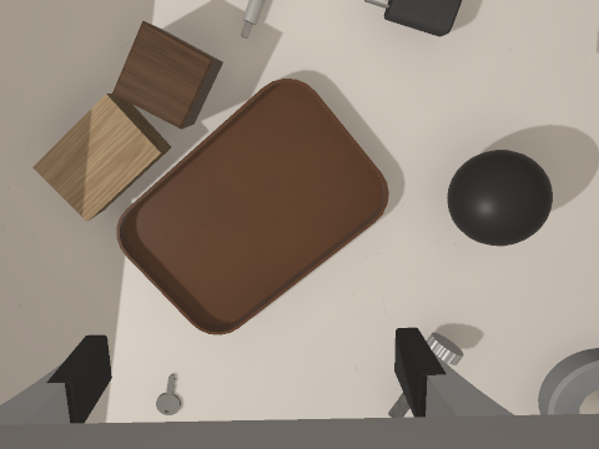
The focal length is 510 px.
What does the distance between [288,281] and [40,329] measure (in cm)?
21.6

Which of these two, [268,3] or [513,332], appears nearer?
[268,3]

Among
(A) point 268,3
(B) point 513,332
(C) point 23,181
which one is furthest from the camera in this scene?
(B) point 513,332

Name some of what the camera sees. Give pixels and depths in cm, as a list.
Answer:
- charger (422, 14): 33.5 cm
- bolt (444, 352): 39.9 cm
- ball (499, 197): 32.9 cm
- plug (251, 15): 34.6 cm
- tray (253, 208): 39.0 cm
- key (169, 399): 43.4 cm

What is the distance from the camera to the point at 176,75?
318mm

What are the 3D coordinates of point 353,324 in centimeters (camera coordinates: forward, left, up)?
(42.1, -4.4, -8.3)

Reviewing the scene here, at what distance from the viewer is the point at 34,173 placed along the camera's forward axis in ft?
1.255

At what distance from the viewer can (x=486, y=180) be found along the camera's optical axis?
0.334 meters

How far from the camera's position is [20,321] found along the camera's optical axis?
415 millimetres

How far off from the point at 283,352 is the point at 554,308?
0.222 metres

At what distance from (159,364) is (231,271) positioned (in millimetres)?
109

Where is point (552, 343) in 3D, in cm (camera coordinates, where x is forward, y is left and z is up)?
(42.9, -20.7, -9.8)

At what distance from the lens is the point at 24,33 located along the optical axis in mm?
355

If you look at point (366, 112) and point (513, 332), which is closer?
point (366, 112)

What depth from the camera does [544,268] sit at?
1.349 ft

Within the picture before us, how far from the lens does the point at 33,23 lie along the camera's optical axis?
35.3cm

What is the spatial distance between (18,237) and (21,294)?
0.165ft

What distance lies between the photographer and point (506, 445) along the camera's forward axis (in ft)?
0.233
